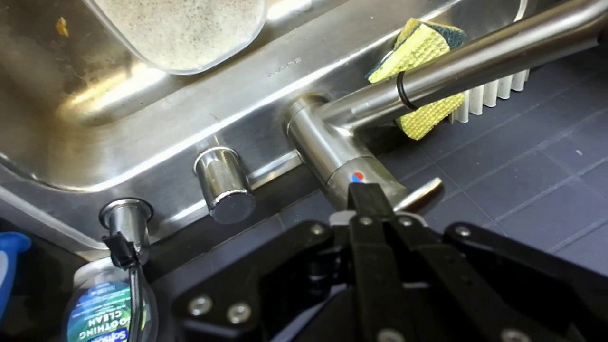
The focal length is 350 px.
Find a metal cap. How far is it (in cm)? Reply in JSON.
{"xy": [226, 185], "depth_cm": 30.6}
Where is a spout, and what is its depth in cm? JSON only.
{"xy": [494, 59], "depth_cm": 20.5}
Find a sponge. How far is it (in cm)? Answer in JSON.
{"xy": [413, 52], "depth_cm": 30.5}
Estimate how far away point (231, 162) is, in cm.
33.3
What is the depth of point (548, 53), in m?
0.188
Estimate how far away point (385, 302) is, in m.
0.079
